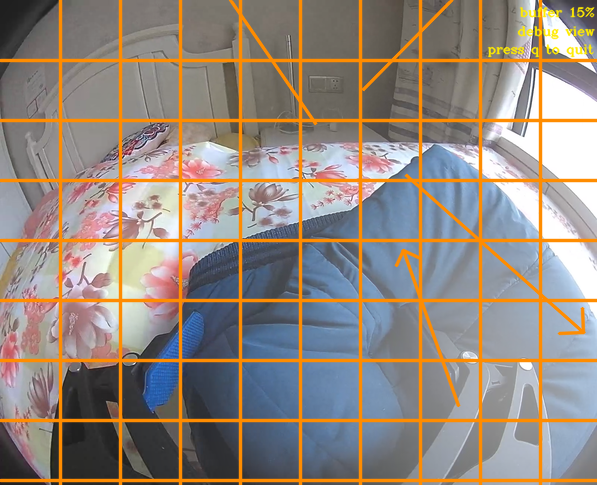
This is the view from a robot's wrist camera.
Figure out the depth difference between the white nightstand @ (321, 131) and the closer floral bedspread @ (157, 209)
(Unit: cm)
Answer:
around 65.6 centimetres
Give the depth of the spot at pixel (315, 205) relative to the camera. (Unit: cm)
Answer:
around 27.3 centimetres
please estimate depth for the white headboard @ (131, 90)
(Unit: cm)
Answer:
around 65.6 centimetres
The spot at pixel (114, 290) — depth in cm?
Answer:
around 15.6 centimetres
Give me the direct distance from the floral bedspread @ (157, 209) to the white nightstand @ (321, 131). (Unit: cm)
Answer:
around 83.8 centimetres
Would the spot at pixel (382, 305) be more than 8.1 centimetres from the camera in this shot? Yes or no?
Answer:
yes
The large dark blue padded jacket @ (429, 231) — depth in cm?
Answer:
around 12.5 centimetres
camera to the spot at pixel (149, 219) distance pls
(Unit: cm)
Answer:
around 22.7 centimetres
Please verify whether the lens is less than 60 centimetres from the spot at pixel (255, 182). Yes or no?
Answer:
yes
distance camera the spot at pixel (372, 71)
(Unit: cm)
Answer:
around 84.8 centimetres
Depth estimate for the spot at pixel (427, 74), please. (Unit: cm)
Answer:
around 61.0 centimetres
